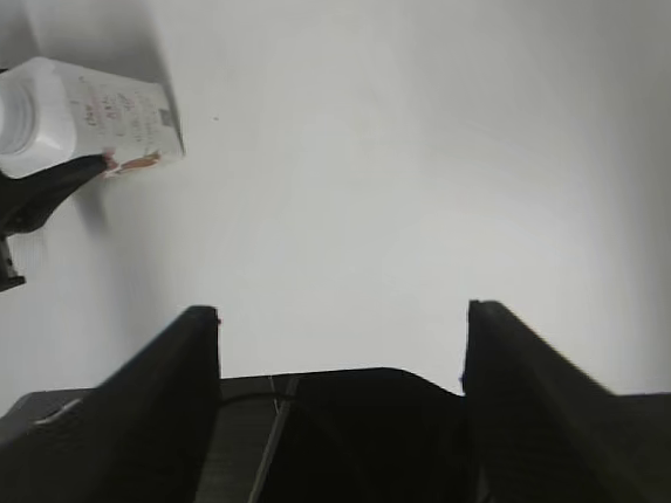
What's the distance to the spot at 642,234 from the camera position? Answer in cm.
30.4 cm from the camera.
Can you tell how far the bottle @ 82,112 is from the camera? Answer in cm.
Roughly 30.7 cm.
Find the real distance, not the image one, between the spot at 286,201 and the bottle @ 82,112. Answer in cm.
The distance is about 12.7 cm.
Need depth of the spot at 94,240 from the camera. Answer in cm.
Approximately 42.9 cm.
